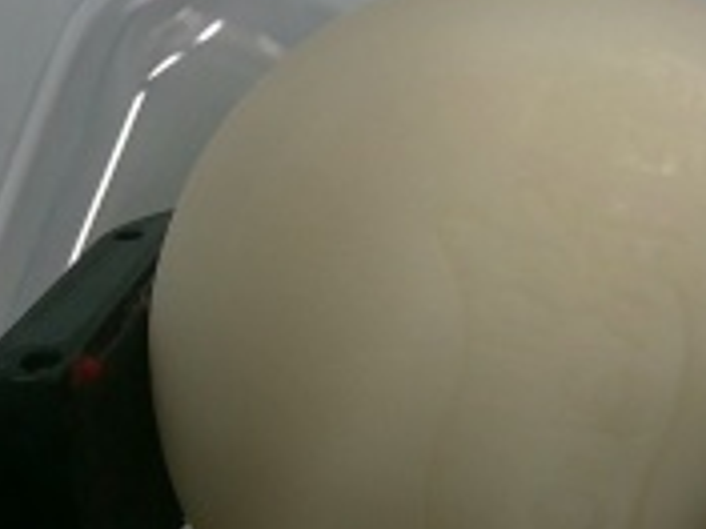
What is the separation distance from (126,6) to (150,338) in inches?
3.20

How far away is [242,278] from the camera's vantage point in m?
0.074

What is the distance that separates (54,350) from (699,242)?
0.173 feet

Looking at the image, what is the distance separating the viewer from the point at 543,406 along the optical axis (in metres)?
0.069

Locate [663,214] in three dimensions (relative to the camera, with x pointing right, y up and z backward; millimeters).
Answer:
(24, 4, -66)

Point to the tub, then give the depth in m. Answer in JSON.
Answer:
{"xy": [114, 122], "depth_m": 0.148}

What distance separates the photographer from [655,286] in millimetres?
67

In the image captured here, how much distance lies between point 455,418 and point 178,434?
0.026 meters

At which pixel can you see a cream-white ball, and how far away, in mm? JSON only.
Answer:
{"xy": [535, 342], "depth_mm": 68}

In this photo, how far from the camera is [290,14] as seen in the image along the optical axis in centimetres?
14.1

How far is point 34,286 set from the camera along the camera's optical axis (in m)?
0.155

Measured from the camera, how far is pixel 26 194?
0.152 m

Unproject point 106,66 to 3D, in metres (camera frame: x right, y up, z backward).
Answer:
(-0.040, 0.033, -0.146)

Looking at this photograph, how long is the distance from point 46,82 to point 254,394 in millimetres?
93

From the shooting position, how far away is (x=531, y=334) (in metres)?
0.068

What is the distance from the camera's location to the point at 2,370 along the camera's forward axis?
71 millimetres
